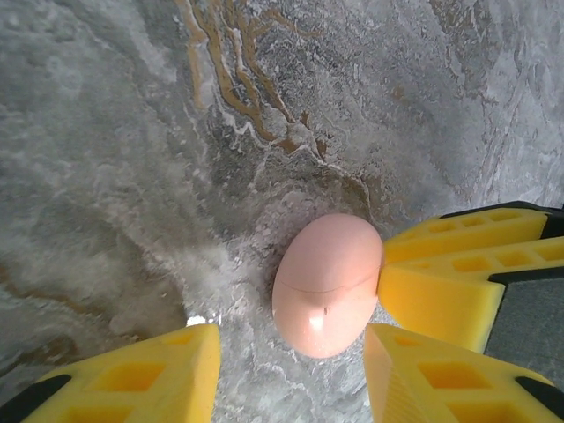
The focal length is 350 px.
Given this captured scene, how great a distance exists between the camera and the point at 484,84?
19.9cm

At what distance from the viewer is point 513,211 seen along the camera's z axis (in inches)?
5.34

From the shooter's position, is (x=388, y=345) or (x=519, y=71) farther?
(x=519, y=71)

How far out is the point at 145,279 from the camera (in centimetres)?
8.5

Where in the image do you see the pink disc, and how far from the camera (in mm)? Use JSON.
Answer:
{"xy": [326, 282], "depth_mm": 102}

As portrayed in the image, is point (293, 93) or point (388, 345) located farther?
point (293, 93)

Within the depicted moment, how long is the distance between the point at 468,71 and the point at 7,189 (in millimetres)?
201

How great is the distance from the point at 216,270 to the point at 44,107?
2.23 inches

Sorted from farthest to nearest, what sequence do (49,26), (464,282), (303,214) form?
(303,214)
(464,282)
(49,26)

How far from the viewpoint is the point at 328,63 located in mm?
110

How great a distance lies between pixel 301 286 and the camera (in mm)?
103

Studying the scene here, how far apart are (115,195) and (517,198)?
1.131ft

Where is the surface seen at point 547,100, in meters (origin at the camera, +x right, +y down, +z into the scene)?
(0.232, -0.099, 0.303)

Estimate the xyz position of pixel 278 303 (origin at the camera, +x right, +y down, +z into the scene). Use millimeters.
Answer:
(-2, 29, 108)

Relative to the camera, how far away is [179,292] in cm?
9.2

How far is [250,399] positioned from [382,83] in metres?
0.127

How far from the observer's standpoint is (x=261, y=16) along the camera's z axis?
3.51 inches

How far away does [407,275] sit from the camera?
11.1 centimetres
